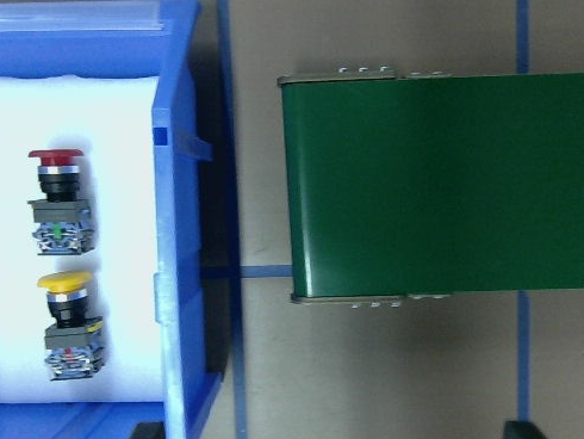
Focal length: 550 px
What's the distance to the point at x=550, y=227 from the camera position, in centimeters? about 38.4 centimeters
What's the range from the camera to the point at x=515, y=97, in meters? about 0.381 meters
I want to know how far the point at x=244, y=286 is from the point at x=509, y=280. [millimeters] about 208 millimeters
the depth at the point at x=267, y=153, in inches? about 18.0 inches
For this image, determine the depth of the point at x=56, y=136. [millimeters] about 431 millimeters
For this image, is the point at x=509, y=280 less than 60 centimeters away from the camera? yes
